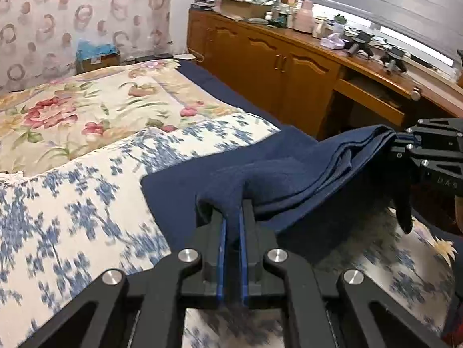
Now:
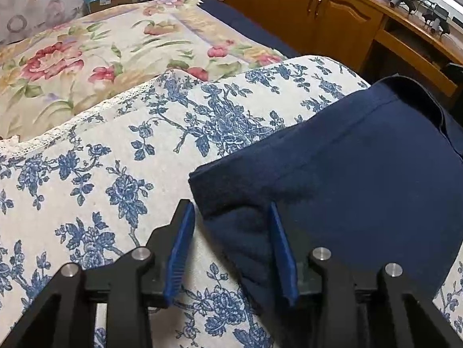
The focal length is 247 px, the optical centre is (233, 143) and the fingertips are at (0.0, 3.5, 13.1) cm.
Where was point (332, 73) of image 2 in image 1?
[248, 125]
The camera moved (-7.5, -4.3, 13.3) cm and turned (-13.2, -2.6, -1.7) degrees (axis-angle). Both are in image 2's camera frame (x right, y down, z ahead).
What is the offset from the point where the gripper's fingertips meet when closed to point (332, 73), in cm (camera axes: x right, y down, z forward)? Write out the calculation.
Match in image 1: (248, 125)
Lens distortion: too large to triangulate
Depth ≈ 28.0 cm
Right of the camera ≈ 12.2 cm
Down from the camera ≈ -8.7 cm
Offset = (right, down, depth) − fingertips = (12.2, -8.7, 28.0) − (0.0, 3.5, 13.1) = (12.2, -12.2, 14.9) cm
Would closing now pinch that exact spot? no
